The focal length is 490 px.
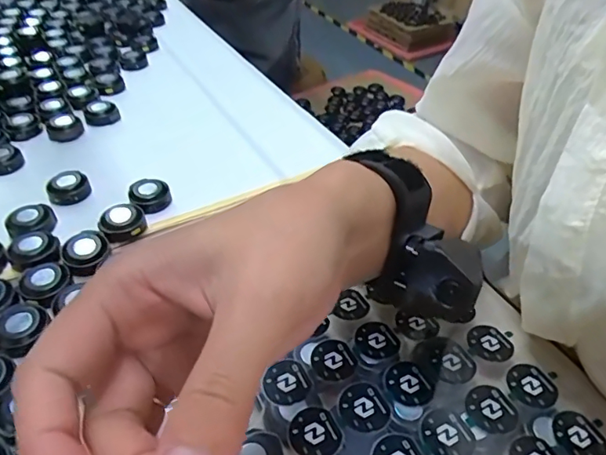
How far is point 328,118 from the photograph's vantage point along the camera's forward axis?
2.882 ft

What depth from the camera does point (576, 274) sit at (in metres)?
0.21

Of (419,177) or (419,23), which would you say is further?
(419,23)

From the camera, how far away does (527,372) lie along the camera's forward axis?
25.3 centimetres

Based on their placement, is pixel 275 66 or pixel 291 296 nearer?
pixel 291 296

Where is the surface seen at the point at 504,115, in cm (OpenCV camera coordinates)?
(11.9, -6.6, 29.0)

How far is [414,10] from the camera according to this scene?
2377 mm

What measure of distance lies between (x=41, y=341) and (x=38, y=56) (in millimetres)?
478

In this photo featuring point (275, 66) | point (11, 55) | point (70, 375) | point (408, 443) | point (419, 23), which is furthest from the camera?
point (419, 23)

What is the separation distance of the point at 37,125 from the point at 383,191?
0.35 m

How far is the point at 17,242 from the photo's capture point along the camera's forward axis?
31.0 centimetres

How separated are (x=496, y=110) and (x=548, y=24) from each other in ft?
0.27

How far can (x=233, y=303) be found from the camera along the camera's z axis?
5.51 inches

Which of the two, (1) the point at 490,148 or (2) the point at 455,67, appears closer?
(2) the point at 455,67

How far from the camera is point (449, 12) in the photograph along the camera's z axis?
2.35 metres

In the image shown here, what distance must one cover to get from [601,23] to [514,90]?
0.08m

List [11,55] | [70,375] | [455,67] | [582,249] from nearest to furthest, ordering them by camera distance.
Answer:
[70,375] → [582,249] → [455,67] → [11,55]

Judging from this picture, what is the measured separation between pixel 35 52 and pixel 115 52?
0.08m

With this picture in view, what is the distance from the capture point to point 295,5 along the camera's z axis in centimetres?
96.9

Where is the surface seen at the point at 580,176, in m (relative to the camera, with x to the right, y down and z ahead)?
(0.111, -0.020, 0.197)

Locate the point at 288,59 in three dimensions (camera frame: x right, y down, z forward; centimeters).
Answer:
(-3.0, -35.9, 104.5)

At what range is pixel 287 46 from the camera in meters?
1.01
